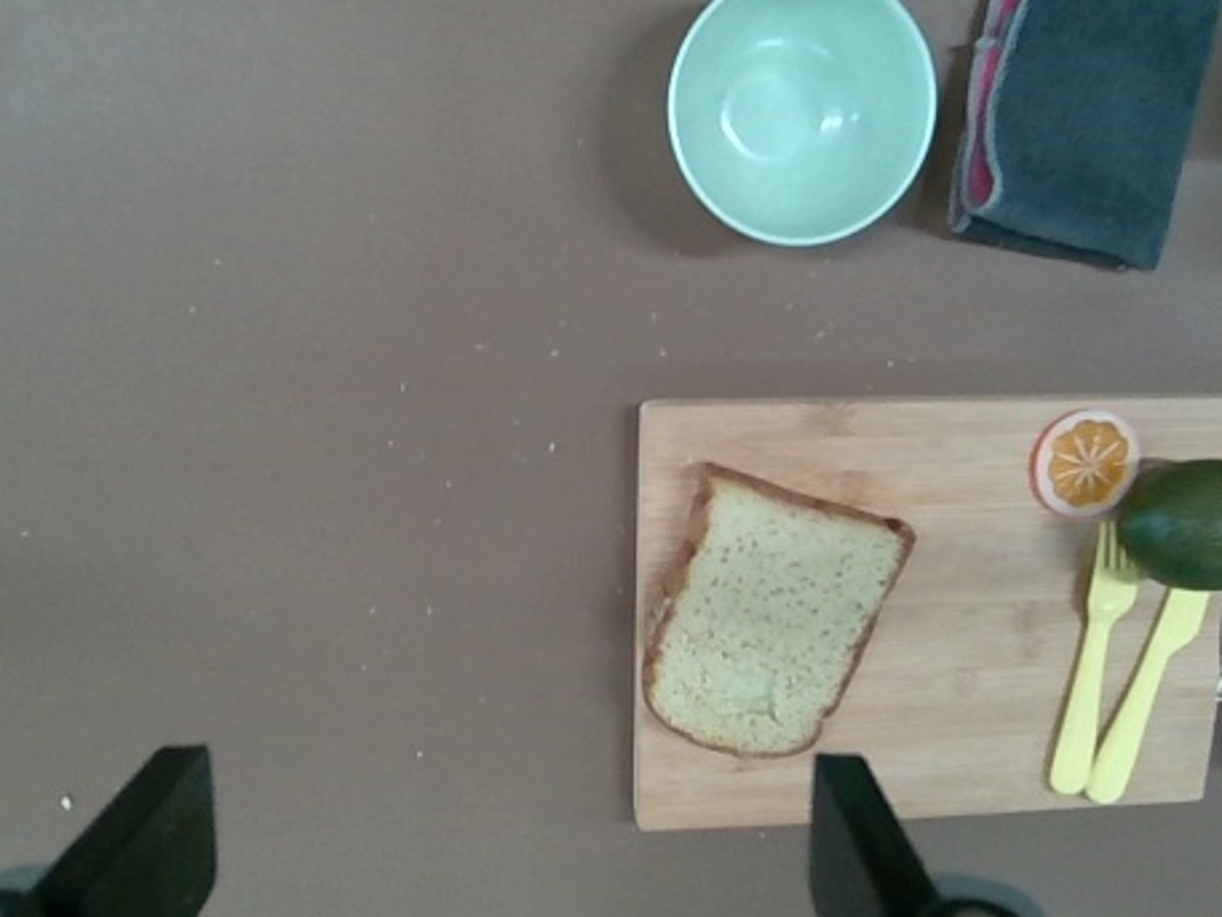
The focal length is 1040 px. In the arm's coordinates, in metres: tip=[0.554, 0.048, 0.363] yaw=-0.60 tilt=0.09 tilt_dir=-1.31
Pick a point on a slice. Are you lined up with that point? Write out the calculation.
Slice: pixel (782, 578)
Where the gripper would land: (509, 395)
Gap right in the image ≈ 0.135 m
Gap up in the image ≈ -0.092 m
Image right, in the arm's axes = (cos(yaw), sin(yaw)) = (cos(-0.60), sin(-0.60)) = (0.825, -0.565)
Image up, in the arm's axes = (-sin(yaw), cos(yaw)) = (0.565, 0.825)
Move = gap right × image right + gap up × image up = 0.135 × (0.825, -0.565) + (-0.092) × (0.565, 0.825) = (0.059, -0.152) m
New position = tip + move = (0.554, 0.048) + (0.059, -0.152) = (0.613, -0.104) m
Distance to move = √(0.059² + (-0.152)²) = 0.163 m
Lined up (within 0.02 m)? 0.163 ≥ 0.02, so no
